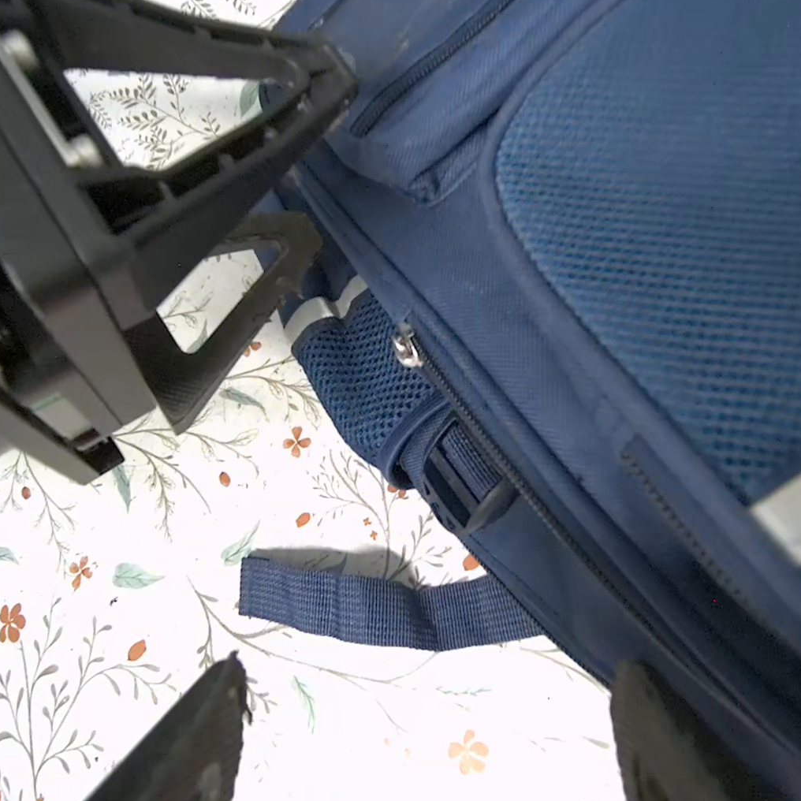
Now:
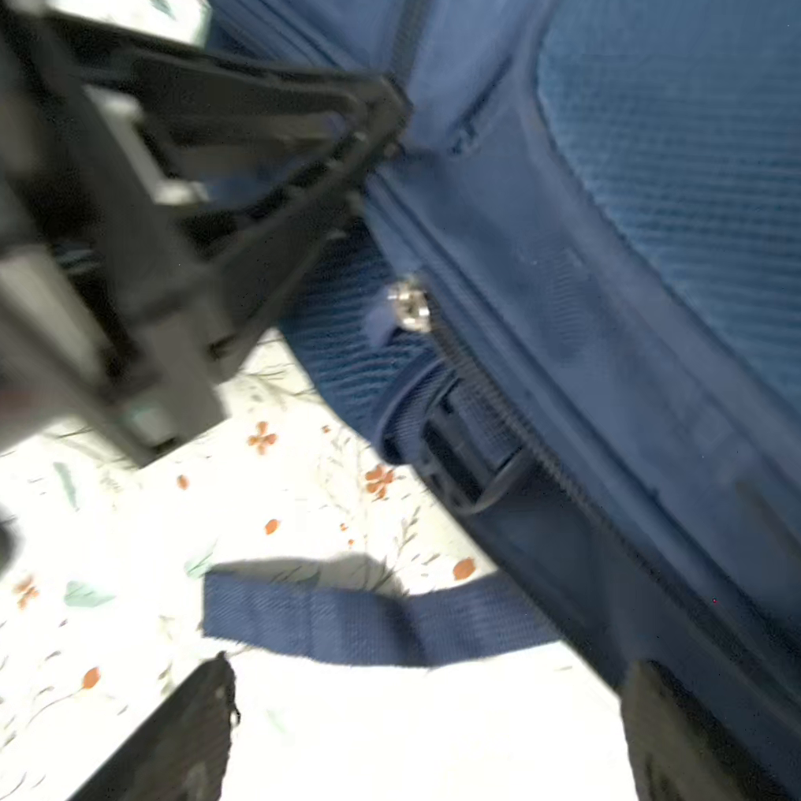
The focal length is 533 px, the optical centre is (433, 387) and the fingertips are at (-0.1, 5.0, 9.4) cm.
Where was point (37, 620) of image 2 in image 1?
[89, 598]
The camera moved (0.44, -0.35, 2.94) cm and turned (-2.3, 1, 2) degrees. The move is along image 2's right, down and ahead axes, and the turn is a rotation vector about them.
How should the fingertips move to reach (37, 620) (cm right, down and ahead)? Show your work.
Same point in image 1: (89, 598)
Lens distortion: small
With the camera's turn undone = (89, 598) rotated by (2.3, -1, -2) degrees = (88, 588)
Parallax in x = 88 − 37 = 51 px
Pixels from centre = 88 − 433 = -345 px
Depth = (focal length × move right − pixels from centre × move ahead) ÷ parallax = (533 × 0.44 − (-345) × 2.94) ÷ 51 = (234.52 − (-1014.3)) ÷ 51 = 1248.82 ÷ 51 = 24.5 cm
Right of the camera ≈ -18.1 cm
Down from the camera ≈ 10.1 cm
Offset = (right, down, depth) − fingertips = (-18.1, 10.1, 24.5) − (-0.1, 5.0, 9.4) = (-18.0, 5.1, 15.1) cm
Would the fingertips close on that exact spot? no
